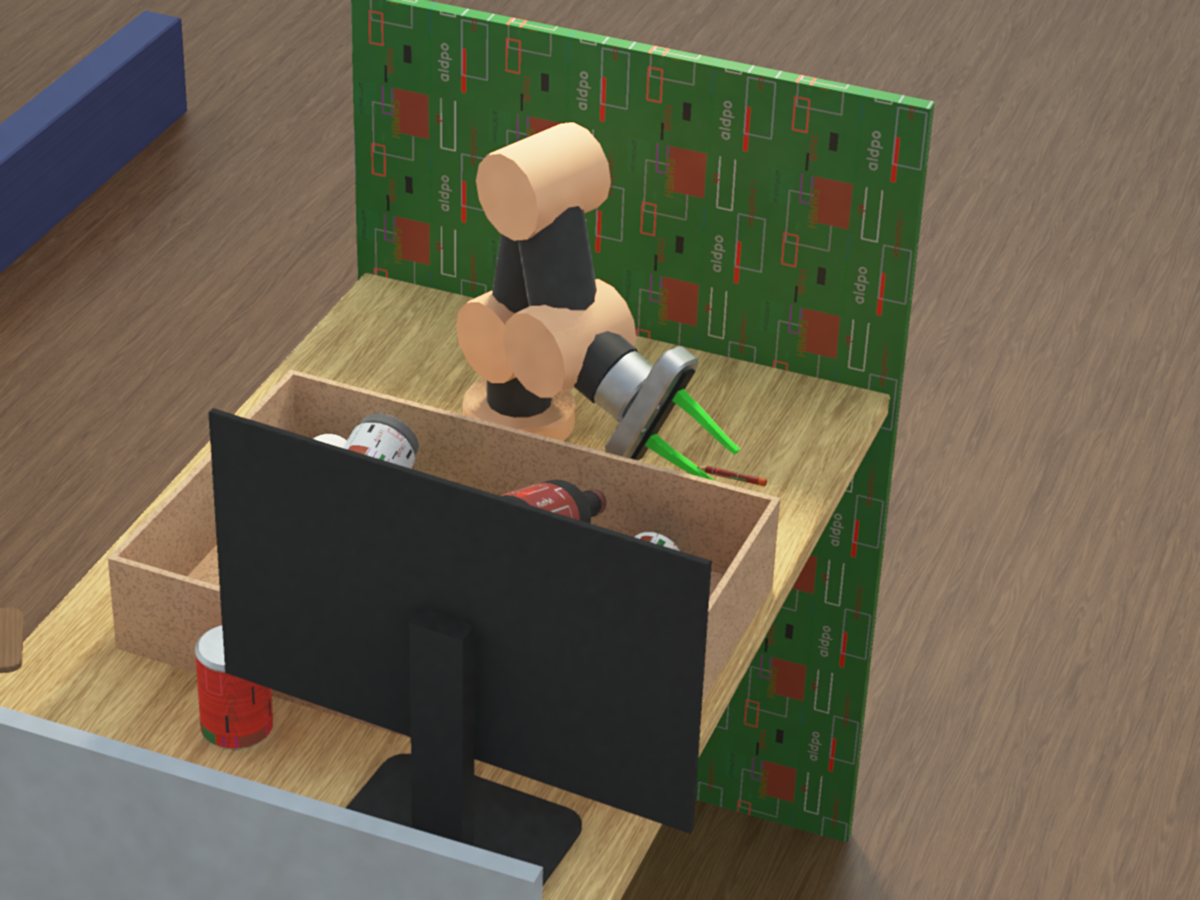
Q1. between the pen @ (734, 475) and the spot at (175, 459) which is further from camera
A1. The spot at (175, 459)

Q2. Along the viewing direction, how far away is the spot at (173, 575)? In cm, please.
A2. About 273 centimeters

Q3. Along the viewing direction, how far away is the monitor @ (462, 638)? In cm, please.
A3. About 240 centimeters

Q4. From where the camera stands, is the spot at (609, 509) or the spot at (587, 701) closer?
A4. The spot at (587, 701)

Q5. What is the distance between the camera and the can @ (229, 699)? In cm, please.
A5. About 265 centimeters

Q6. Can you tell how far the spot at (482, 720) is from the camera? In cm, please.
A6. About 248 centimeters

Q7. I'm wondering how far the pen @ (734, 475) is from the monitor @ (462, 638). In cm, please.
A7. About 61 centimeters

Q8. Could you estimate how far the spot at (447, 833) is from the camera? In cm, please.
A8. About 254 centimeters

